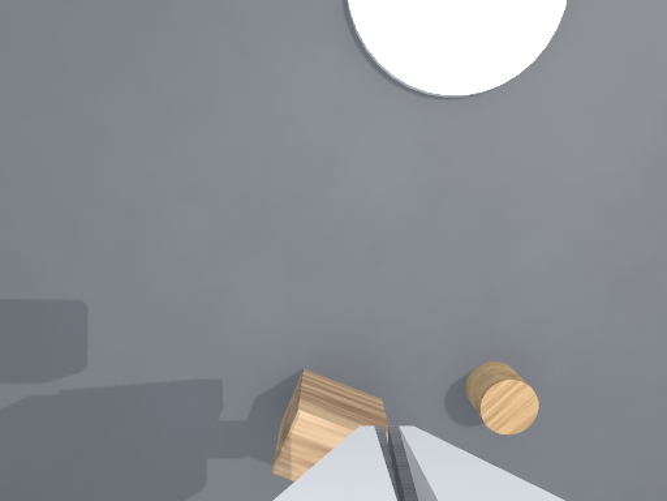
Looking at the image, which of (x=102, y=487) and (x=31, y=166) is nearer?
(x=31, y=166)

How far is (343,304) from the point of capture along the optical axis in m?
0.206

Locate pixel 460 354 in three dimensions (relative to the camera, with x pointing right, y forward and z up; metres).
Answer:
(0.061, 0.211, -0.049)

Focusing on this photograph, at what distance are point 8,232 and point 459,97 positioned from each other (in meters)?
0.210

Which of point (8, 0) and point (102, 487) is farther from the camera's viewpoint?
point (102, 487)

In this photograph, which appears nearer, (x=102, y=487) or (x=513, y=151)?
(x=513, y=151)

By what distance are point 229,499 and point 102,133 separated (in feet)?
0.602

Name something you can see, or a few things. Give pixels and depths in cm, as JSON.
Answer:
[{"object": "block", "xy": [321, 422], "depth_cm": 17.1}, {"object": "cylinder", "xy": [502, 398], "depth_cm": 19.3}]

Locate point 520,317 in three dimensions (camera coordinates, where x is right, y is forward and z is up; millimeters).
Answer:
(88, 208, -32)

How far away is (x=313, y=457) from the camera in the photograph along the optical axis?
17.3 cm

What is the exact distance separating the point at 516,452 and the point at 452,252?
0.348 ft

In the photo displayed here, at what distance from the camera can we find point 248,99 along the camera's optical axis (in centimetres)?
19.2

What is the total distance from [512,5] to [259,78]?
110 millimetres

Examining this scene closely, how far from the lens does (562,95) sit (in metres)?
0.194

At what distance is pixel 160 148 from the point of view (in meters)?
0.194

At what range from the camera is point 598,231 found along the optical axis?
203mm

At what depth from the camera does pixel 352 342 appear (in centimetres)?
20.9

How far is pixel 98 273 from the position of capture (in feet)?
0.663
